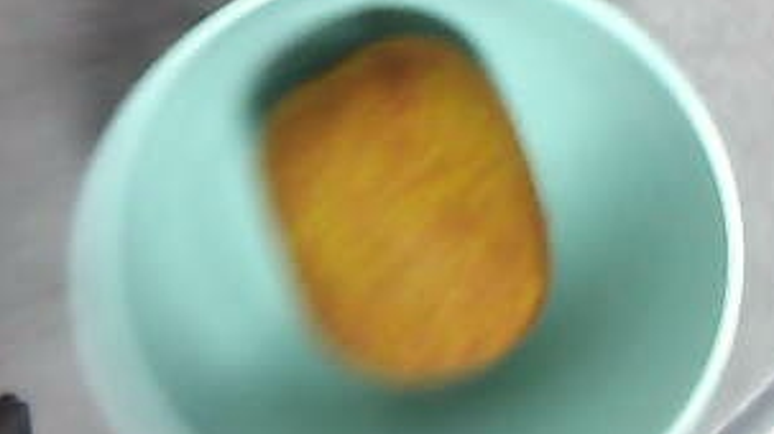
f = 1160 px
gripper aperture needed for the yellowish fruit? Tell me briefly.
Just about 5.2 cm.

At what distance from the camera does the bowl appear? Tell me briefly.
23.5 cm from the camera.

i need the depth for the yellowish fruit
Tell me briefly.
About 22.5 cm.

